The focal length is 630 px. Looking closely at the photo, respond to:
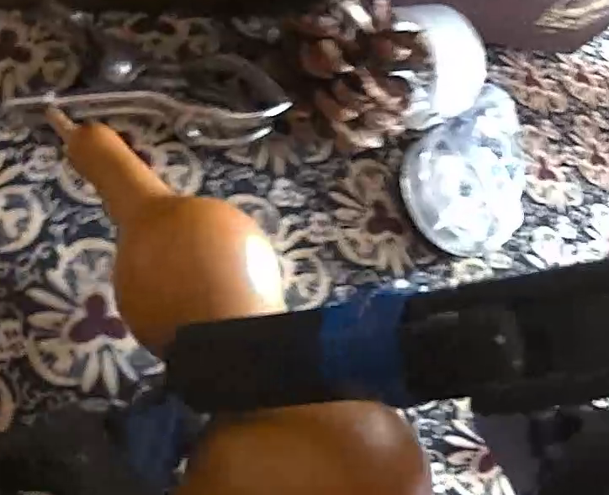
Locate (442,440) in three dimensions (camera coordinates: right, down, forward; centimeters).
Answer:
(4.3, 6.2, 19.0)

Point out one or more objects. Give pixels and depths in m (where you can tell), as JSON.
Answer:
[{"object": "tan bottle gourd", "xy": [203, 255], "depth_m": 0.118}, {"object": "white round lid", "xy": [452, 53], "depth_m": 0.193}, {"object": "clear correction-tape dispenser", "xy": [464, 187]}, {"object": "pine cone", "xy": [355, 70], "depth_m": 0.179}]

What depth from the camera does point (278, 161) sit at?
19.9 cm

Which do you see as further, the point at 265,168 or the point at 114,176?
the point at 265,168

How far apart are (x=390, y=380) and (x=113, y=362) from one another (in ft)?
0.309

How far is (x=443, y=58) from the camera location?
0.629 ft

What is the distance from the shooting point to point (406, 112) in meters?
0.191

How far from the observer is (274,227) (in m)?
0.190

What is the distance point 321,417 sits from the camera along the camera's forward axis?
0.106m

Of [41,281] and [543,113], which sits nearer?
[41,281]

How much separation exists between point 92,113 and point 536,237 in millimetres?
176

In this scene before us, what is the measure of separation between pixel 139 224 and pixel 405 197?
0.113m

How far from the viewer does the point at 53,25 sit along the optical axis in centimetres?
16.7

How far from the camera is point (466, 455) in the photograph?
0.192 m

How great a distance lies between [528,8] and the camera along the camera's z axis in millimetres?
227

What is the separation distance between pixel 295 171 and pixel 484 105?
0.281ft

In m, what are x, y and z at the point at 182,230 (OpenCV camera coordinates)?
(-0.023, -0.003, 0.119)

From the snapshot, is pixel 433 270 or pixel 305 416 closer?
pixel 305 416
